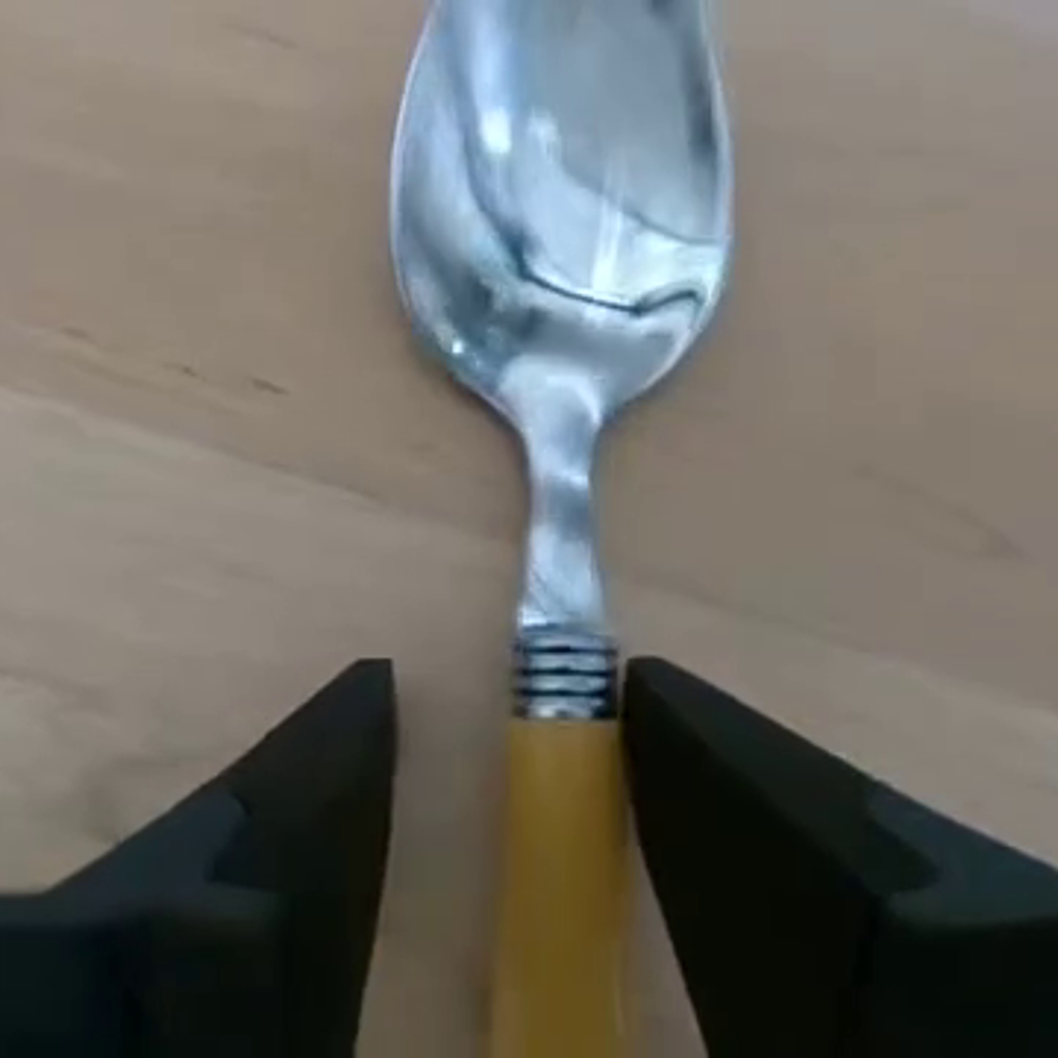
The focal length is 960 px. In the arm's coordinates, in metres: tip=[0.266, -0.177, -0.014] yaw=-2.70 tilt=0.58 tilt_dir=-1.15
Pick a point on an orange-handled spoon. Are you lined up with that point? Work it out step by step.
Orange-handled spoon: at (559, 442)
Where the gripper would land: (501, 695)
Offset right in the picture: about 0.007 m
Offset up in the picture: about 0.028 m
Picture right, in the arm's axes = (cos(yaw), sin(yaw)) = (cos(-2.70), sin(-2.70)) = (-0.904, -0.427)
Picture up, in the arm's axes = (-sin(yaw), cos(yaw)) = (0.427, -0.904)
Move = offset right * picture right + offset up * picture up = 0.007 * (-0.904, -0.427) + 0.028 * (0.427, -0.904) = (0.006, -0.028) m
Goal = tip + move = (0.266, -0.177) + (0.006, -0.028) = (0.272, -0.205) m
Length of the move = sqrt(0.006^2 + (-0.028)^2) = 0.029 m
Lined up (within 0.02 m)? 0.029 >= 0.02, so no
